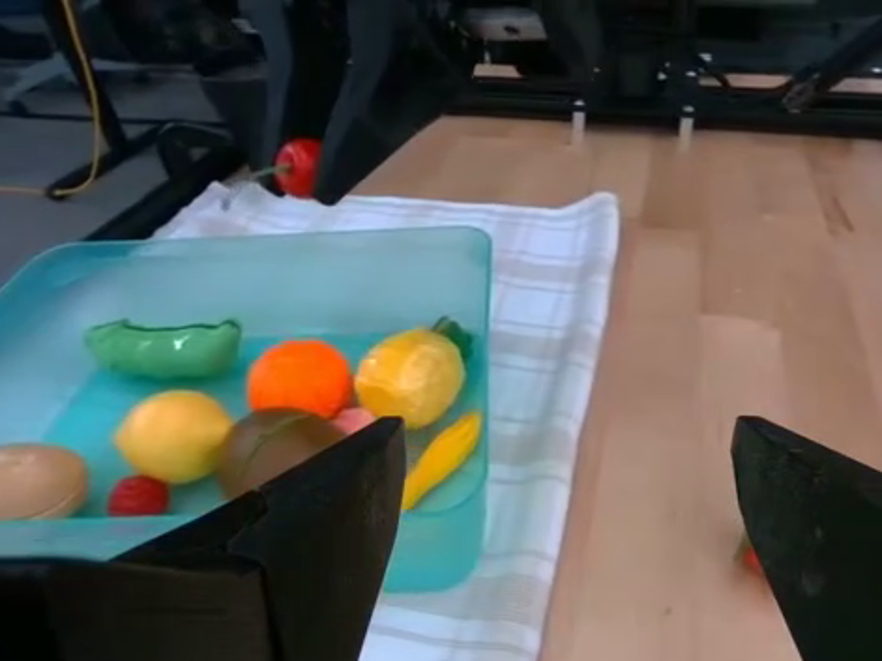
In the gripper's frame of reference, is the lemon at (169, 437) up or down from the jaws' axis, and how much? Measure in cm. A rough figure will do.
Down 8 cm
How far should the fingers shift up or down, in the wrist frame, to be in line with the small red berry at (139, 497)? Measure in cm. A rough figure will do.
Down 10 cm
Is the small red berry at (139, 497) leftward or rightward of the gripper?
Left
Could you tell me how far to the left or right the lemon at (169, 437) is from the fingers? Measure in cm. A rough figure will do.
Left 16 cm
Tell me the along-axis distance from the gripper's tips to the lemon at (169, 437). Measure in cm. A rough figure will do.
14 cm
